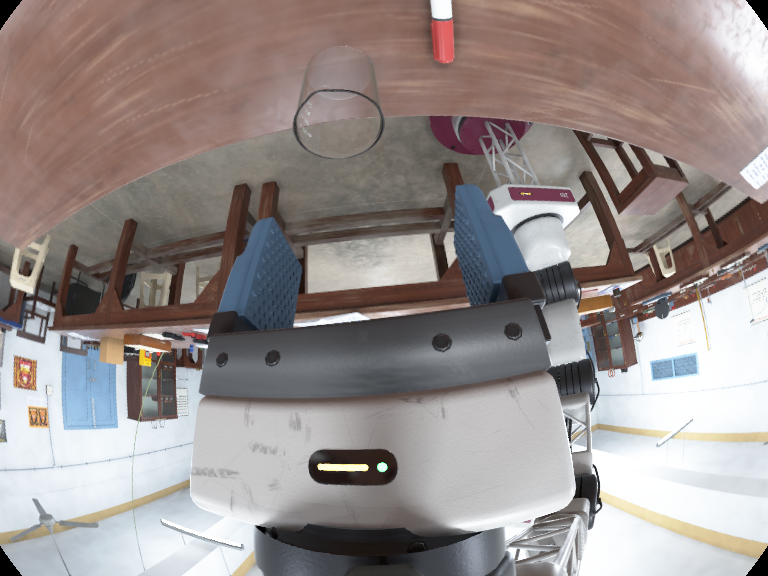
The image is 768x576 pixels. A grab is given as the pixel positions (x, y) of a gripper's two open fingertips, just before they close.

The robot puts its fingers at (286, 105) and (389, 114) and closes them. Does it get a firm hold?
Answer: Yes

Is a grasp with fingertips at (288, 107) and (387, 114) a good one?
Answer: Yes

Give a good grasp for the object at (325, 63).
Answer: [[285, 109], [392, 108]]

